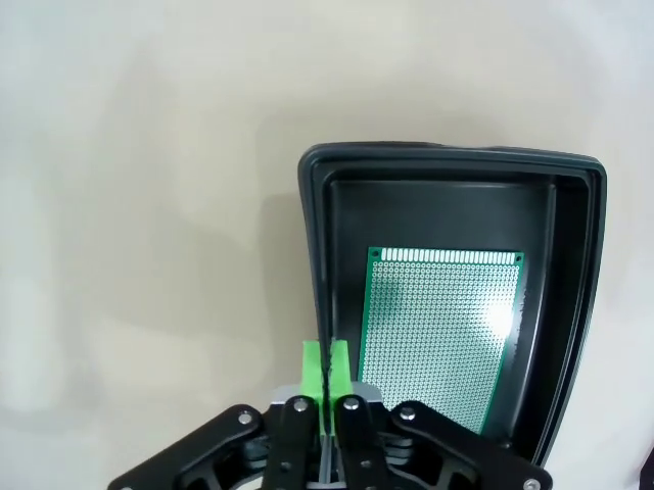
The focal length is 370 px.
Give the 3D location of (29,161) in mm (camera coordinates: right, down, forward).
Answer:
(-154, -46, 142)

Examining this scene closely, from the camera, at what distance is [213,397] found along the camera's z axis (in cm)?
17.6

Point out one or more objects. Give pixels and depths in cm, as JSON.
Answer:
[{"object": "green perforated BCB", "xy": [442, 331], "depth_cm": 17.5}]

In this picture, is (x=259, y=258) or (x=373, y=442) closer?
(x=373, y=442)

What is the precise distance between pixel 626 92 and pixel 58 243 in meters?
0.330

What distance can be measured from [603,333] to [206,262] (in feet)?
0.786

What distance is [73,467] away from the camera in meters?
0.185

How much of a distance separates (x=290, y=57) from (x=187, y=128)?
5.4 centimetres

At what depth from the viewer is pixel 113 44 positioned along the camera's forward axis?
13.3cm

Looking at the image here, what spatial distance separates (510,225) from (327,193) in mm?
91

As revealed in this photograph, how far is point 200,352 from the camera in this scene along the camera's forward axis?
17.0cm

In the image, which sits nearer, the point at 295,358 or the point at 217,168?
the point at 217,168

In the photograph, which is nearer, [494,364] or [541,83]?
[541,83]

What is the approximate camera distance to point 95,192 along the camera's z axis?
0.149m

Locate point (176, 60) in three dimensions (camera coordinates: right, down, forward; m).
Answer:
(-0.067, -0.084, 0.139)

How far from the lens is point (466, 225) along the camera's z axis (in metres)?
0.163

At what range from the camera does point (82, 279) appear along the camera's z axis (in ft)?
0.516

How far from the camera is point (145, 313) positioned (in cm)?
16.3
